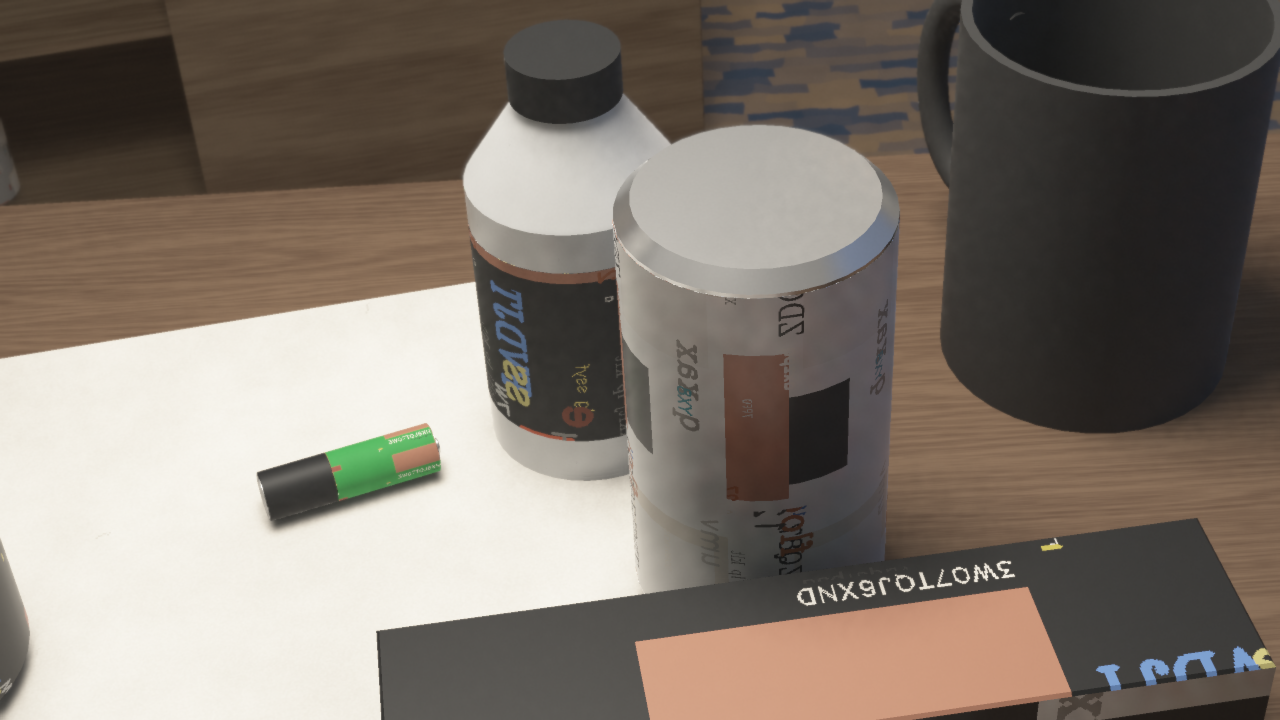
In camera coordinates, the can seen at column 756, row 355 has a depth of 442 mm.
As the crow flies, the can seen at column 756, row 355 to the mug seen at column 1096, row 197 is 128 mm.
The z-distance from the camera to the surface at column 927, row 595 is 466 mm.
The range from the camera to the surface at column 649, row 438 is 476 mm.
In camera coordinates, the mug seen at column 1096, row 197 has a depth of 519 mm.
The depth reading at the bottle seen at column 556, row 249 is 511 mm.
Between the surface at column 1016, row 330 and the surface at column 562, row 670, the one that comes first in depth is the surface at column 562, row 670.
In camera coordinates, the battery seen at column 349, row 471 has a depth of 552 mm.
